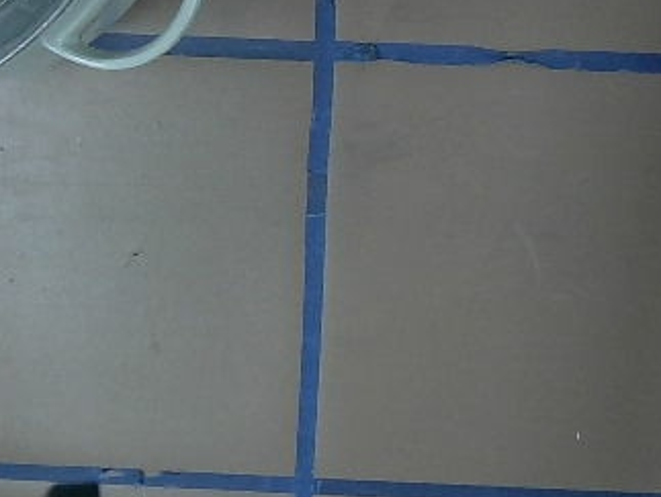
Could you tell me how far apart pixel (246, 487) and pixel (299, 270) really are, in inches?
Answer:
About 5.1 inches.
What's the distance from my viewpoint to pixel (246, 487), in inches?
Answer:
About 21.1 inches.
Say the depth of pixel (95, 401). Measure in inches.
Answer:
About 20.5 inches.
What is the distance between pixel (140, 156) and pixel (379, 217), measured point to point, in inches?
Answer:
About 4.9 inches.
